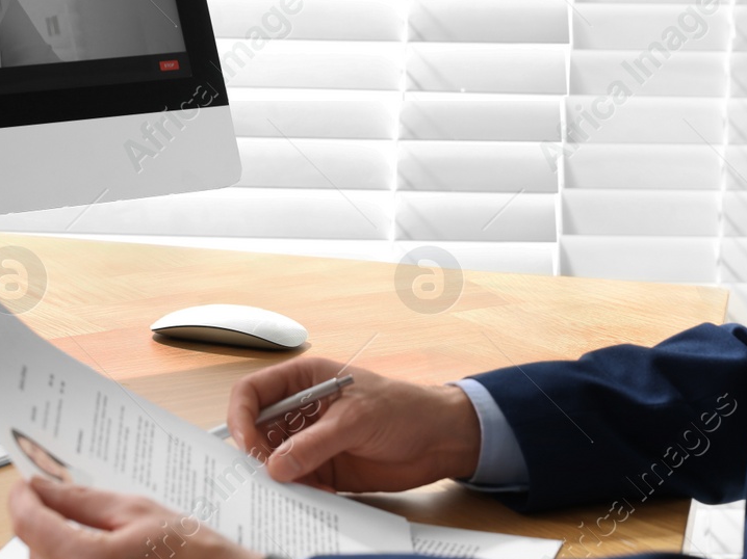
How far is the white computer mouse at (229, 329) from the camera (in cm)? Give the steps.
Endpoints: (154, 322), (307, 339)
Real size ~ 14.1 cm
Apparent size = sqrt((307 - 154)**2 + (339 - 322)**2) = 154 px
Focal length ~ 1410 px
Depth = focal length * real size / apparent size = 1410 * 14.1 / 154 = 129.1 cm
